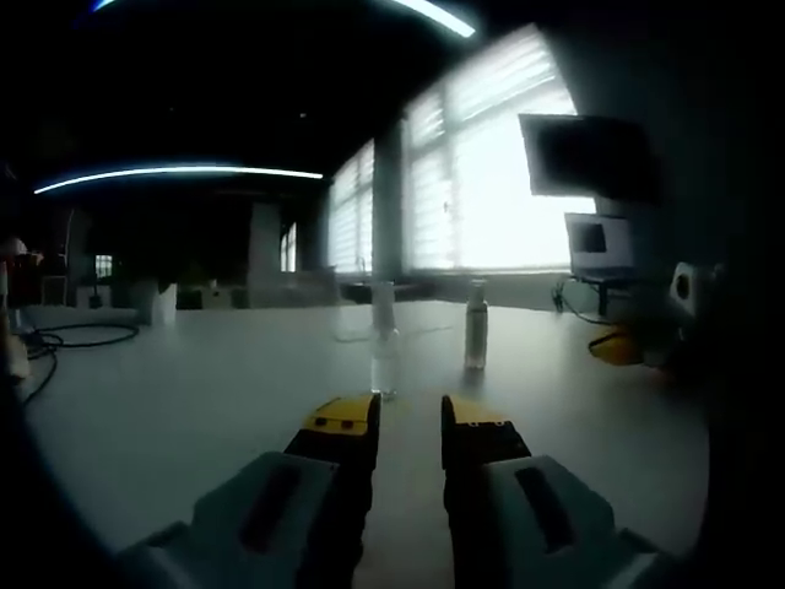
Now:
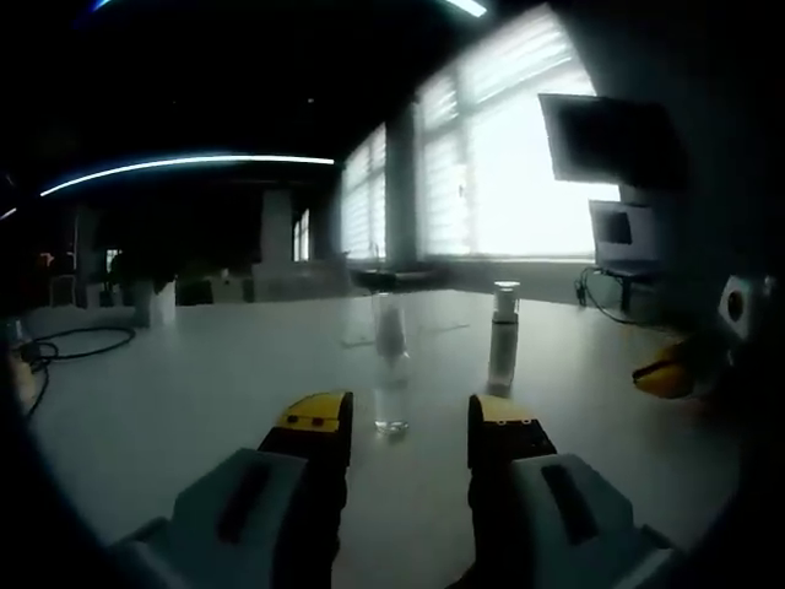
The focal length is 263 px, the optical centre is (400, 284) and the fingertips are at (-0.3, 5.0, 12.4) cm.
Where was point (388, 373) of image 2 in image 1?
[382, 345]
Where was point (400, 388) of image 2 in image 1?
[391, 360]
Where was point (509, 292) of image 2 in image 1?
[481, 287]
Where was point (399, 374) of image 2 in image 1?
[390, 349]
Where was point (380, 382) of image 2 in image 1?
[375, 353]
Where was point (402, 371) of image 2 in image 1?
[393, 347]
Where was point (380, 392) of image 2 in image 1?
[374, 362]
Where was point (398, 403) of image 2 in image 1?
[390, 372]
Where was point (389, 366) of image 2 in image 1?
[383, 339]
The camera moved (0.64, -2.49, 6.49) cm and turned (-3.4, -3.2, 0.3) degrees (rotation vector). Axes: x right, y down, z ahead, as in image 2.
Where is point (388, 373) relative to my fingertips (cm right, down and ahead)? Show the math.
Same point in image 1: (382, 345)
Lens distortion: small
Without the rotation = (382, 345) rotated by (3.4, 3.2, -0.3) degrees = (397, 329)
Parallax in y = 329 − 373 = -44 px
Pixels from centre = 329 − 284 = 45 px
Depth = (focal length × move down − pixels from centre × move ahead) ÷ parallax = (263 × (-2.49) − 45 × 6.49) ÷ (-44) = (-654.87 − 292.05) ÷ (-44) = -946.92 ÷ (-44) = 21.5 cm
Right of the camera ≈ -1.0 cm
Down from the camera ≈ 7.6 cm
Offset = (right, down, depth) − fingertips = (-1.0, 7.6, 21.5) − (-0.3, 5.0, 12.4) = (-0.7, 2.6, 9.1) cm
Is that point where the fingertips would close? no
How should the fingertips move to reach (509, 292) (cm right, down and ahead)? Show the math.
Same point in image 1: (481, 287)
Lens distortion: small
Without the rotation = (481, 287) rotated by (3.4, 3.2, -0.3) degrees = (497, 271)
Parallax in y = 271 − 292 = -21 px
Pixels from centre = 271 − 284 = -13 px
Depth = (focal length × move down − pixels from centre × move ahead) ÷ parallax = (263 × (-2.49) − (-13) × 6.49) ÷ (-21) = (-654.87 − (-84.37)) ÷ (-21) = -570.5 ÷ (-21) = 27.2 cm
Right of the camera ≈ 12.0 cm
Down from the camera ≈ 0.9 cm
Offset = (right, down, depth) − fingertips = (12.0, 0.9, 27.2) − (-0.3, 5.0, 12.4) = (12.3, -4.1, 14.8) cm
Is that point where the fingertips would close? no
